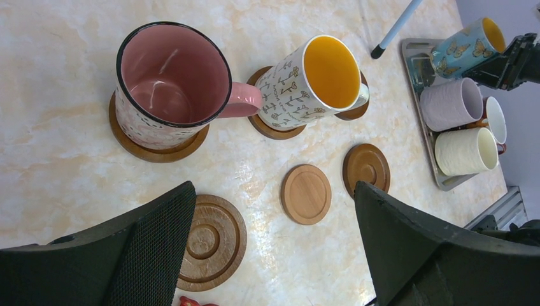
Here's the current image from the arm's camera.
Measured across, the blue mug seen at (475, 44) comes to 7.8 cm.
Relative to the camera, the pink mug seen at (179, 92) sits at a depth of 32.1 cm.
